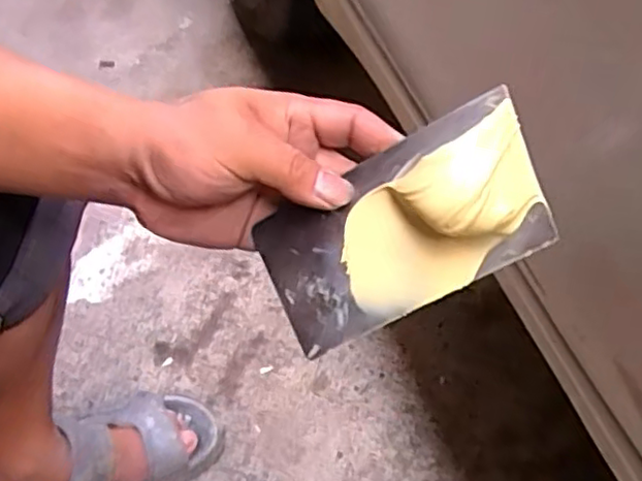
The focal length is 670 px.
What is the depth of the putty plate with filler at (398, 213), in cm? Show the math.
Opposite edges: (273, 286), (531, 161)
Actual size ≈ 13.2 cm
Size in pixels = √((531 - 273)² + (286 - 161)²) = 287 px
Distance = focal length × actual size / size in pixels = 670 × 13.2 / 287 = 30.8 cm
